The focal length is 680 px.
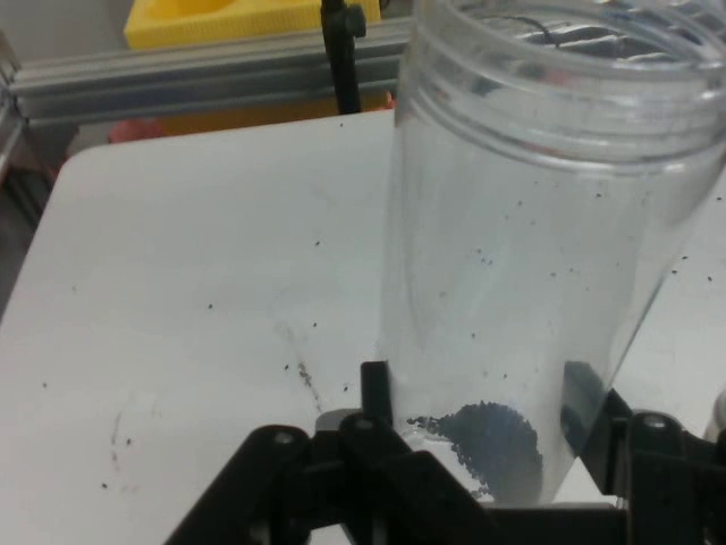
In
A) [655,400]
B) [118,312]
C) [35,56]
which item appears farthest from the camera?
[35,56]

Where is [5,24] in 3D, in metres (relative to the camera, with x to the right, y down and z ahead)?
(-0.476, -0.331, 0.920)

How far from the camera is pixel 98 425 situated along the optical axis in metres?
0.414

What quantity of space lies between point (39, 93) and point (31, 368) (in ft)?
1.509

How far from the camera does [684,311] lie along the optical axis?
420 millimetres

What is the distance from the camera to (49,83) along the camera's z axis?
0.787 metres

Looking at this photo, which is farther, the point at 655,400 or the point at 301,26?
the point at 301,26

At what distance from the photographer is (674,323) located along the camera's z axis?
0.416m

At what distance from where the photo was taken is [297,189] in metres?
0.544

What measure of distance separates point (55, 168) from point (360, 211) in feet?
1.719

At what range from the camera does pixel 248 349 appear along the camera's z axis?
1.443 feet

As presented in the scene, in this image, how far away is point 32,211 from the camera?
0.919 m

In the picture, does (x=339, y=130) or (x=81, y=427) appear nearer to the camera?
(x=81, y=427)

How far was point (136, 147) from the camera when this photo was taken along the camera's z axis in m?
0.609

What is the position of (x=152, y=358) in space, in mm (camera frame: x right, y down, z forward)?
(-136, 55, 444)

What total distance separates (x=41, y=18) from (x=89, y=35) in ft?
0.531

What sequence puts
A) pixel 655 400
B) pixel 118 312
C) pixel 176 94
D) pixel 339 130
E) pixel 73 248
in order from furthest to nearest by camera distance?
1. pixel 176 94
2. pixel 339 130
3. pixel 73 248
4. pixel 118 312
5. pixel 655 400

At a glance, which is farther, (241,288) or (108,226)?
(108,226)

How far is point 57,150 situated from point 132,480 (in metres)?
0.585

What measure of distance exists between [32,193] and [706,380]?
2.691 feet

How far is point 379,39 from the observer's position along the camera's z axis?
2.564 feet

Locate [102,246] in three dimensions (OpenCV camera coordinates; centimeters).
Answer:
(-19.7, -2.0, 52.3)

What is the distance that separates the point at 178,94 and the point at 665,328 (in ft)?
1.972
